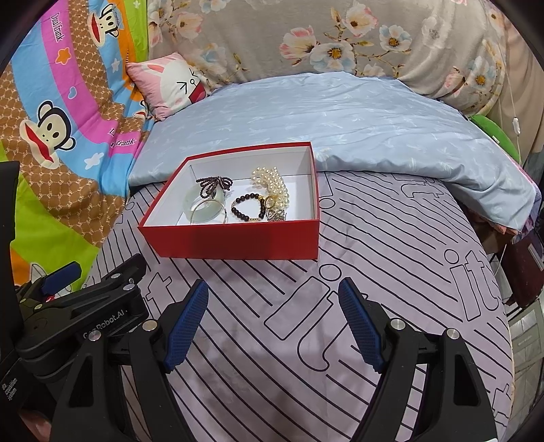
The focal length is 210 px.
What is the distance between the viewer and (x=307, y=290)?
22.1 cm

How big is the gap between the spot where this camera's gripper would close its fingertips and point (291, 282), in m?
0.11

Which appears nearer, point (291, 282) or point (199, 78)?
point (291, 282)

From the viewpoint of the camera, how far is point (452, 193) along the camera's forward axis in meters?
0.32

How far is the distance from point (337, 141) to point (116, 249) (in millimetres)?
463

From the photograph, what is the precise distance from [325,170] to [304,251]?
0.18 meters

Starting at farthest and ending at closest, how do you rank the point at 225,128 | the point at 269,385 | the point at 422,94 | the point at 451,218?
the point at 422,94 > the point at 225,128 > the point at 451,218 > the point at 269,385

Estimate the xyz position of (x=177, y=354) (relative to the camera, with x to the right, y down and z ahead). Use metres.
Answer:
(-0.037, 0.050, 0.066)

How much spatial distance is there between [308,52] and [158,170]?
2.953 feet

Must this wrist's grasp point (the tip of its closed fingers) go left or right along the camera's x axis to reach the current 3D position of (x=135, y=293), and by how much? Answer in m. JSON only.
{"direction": "left", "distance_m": 0.074}

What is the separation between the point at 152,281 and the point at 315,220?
0.23 m

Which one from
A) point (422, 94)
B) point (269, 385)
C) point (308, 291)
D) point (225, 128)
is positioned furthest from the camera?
point (422, 94)

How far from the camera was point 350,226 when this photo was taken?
10.67 inches

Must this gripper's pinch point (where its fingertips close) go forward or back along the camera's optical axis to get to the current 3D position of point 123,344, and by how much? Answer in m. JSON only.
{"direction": "back", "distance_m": 0.069}

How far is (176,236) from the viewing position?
0.24 meters

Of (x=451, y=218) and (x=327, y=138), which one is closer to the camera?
(x=451, y=218)

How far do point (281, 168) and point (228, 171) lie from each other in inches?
3.85

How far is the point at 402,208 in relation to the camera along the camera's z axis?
0.28 meters

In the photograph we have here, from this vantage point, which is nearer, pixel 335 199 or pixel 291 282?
pixel 291 282

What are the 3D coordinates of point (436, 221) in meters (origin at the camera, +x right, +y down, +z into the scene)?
(0.246, -0.011, 0.249)

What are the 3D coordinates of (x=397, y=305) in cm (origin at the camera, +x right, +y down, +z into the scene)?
(13.4, 8.3, 18.8)

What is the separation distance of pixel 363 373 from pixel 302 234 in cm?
15.6

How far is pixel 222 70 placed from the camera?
84.3 centimetres

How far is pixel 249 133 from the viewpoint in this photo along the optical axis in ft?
1.48

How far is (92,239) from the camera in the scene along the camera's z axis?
36.4 centimetres

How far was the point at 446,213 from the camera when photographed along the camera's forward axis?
25.9 centimetres

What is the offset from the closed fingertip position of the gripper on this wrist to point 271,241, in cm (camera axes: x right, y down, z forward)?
(-0.3, -2.3, 9.8)
